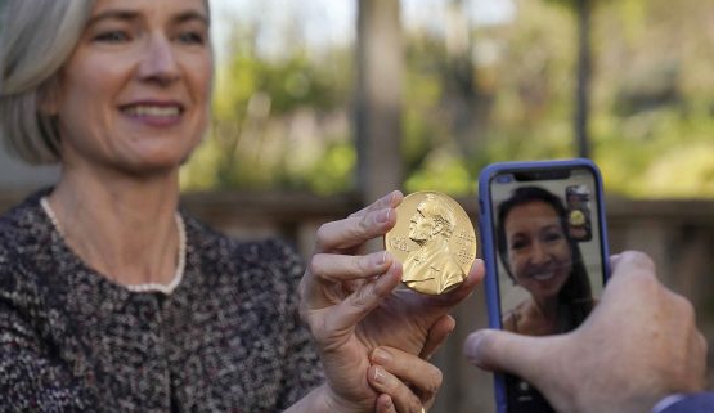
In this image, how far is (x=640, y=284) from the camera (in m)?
1.33

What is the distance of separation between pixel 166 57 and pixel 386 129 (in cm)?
142

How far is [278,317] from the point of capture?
8.04 ft

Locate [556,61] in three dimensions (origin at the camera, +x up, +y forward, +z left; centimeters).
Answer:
(54, 481, -74)

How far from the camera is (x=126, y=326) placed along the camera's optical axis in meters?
2.33

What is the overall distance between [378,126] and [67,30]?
1.54 metres

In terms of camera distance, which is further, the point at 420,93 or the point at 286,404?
the point at 420,93

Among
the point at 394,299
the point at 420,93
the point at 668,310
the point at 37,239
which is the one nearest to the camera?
the point at 668,310

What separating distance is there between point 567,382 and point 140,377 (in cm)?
114

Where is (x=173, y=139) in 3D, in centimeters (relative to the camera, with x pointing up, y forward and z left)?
(13, 246, 35)

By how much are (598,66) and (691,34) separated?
45 cm

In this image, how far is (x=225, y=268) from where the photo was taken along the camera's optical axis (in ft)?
8.30

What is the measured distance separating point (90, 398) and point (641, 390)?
3.77ft

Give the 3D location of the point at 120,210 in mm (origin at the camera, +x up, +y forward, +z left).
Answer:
(-7, 2444, 450)

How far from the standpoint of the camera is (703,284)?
14.2 ft

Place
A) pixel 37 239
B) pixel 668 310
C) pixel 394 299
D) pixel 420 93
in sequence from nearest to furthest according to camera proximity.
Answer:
1. pixel 668 310
2. pixel 394 299
3. pixel 37 239
4. pixel 420 93

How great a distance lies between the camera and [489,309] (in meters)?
1.50

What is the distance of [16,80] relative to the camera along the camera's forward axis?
246 centimetres

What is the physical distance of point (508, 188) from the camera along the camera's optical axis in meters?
1.57

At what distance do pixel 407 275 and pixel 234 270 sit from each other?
0.97 metres

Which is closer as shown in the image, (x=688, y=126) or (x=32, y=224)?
(x=32, y=224)

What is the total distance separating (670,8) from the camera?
16.4 ft
